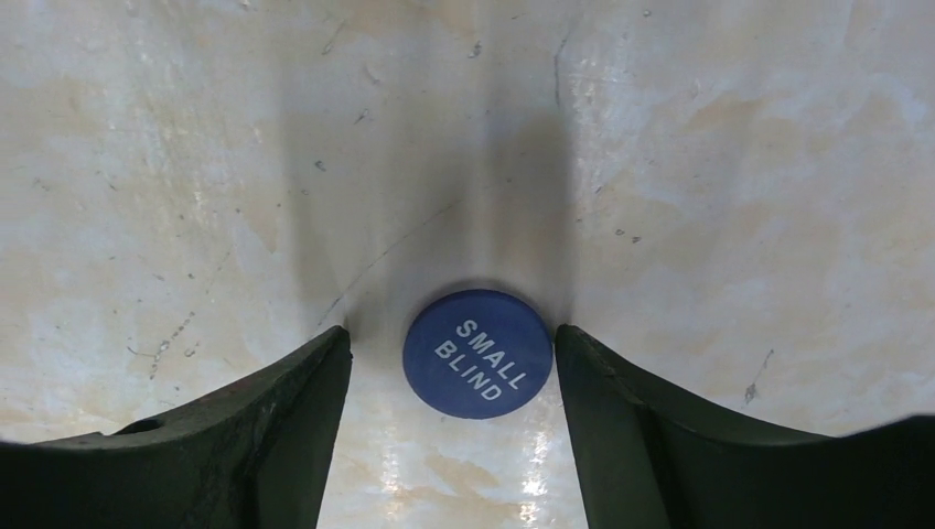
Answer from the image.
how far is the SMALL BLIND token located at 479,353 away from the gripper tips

Distance is 10 mm.

